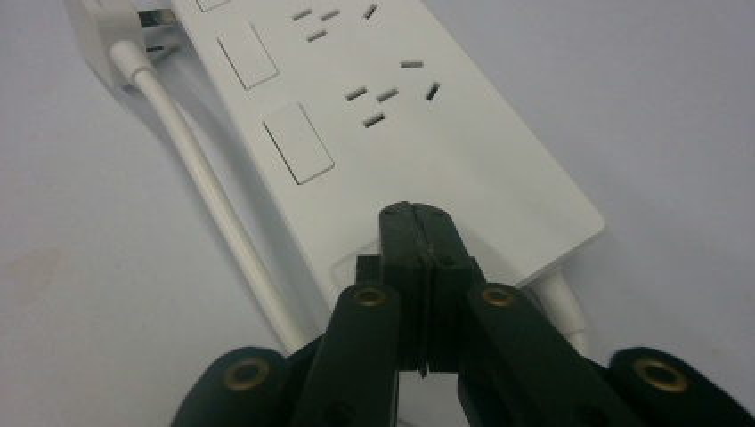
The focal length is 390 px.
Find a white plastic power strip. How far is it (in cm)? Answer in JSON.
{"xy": [378, 125], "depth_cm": 12.7}
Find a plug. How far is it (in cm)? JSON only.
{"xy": [105, 22], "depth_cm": 14.0}
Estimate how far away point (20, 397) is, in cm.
12.8
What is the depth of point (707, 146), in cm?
14.8
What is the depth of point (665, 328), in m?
0.127
